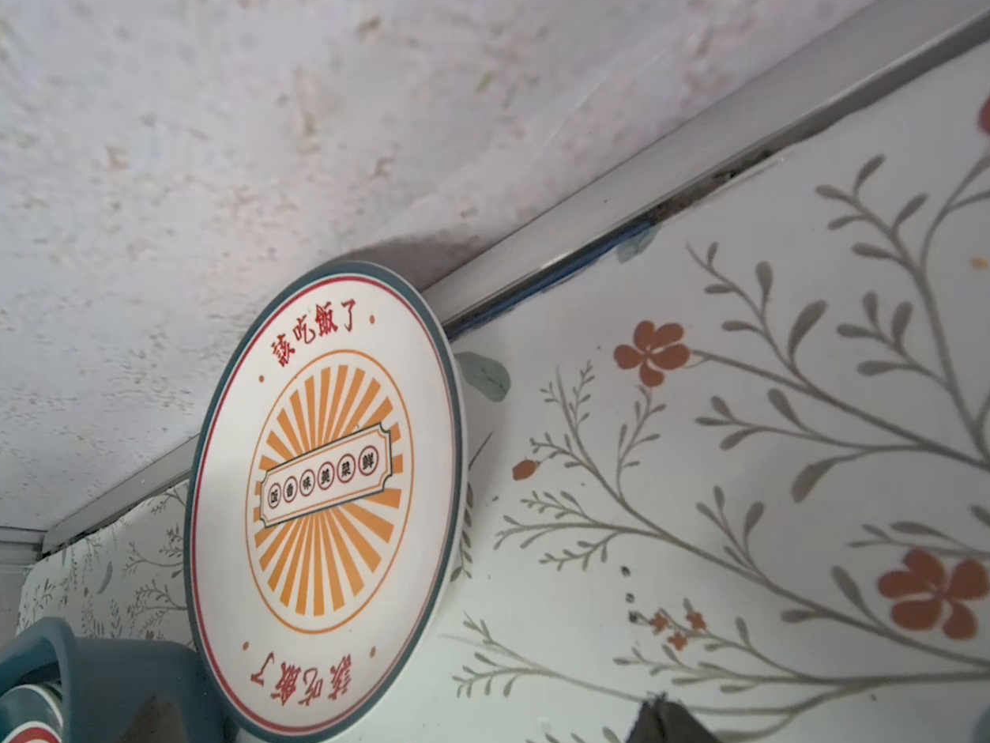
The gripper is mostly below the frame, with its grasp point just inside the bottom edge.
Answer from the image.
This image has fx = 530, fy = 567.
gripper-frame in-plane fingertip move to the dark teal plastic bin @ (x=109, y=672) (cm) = 12 to the left and 9 down
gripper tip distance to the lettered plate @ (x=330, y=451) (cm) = 14
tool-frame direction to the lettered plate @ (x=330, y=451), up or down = down
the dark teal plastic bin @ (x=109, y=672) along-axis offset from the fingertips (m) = 0.09
